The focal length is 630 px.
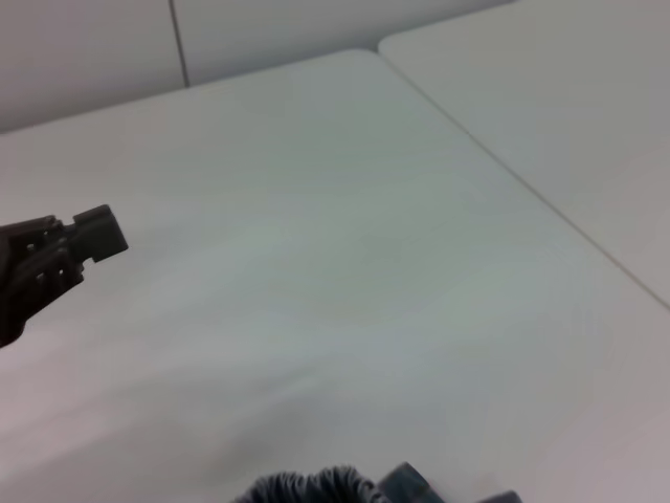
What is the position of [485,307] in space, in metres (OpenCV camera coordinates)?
(0.092, 0.035, 0.406)

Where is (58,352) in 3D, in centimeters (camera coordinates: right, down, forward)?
(-17.1, 6.0, 38.5)

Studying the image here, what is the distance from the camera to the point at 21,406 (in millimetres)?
359

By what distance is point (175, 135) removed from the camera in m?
0.540

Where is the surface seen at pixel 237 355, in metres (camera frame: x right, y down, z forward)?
(-0.063, 0.062, 0.381)

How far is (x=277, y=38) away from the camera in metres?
0.645

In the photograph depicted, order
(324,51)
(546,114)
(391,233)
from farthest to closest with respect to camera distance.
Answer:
(324,51) > (546,114) > (391,233)

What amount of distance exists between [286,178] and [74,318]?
186mm

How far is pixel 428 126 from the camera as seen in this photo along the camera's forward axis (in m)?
0.548

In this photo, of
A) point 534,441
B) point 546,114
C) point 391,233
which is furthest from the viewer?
point 546,114

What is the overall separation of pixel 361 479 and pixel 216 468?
0.076 metres

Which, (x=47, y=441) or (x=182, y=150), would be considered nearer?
(x=47, y=441)

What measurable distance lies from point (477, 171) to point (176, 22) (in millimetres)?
311

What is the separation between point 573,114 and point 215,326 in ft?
1.194

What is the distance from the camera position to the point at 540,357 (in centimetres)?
37.8

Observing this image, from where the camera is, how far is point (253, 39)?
63.4cm

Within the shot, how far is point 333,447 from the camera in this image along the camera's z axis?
13.33 inches

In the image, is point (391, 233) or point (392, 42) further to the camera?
point (392, 42)

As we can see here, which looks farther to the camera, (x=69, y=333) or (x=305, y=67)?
(x=305, y=67)

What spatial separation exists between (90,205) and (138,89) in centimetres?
18.2

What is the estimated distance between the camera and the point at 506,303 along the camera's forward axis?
408 millimetres

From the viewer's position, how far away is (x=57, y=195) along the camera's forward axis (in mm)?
486

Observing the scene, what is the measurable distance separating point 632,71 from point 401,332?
38.7cm
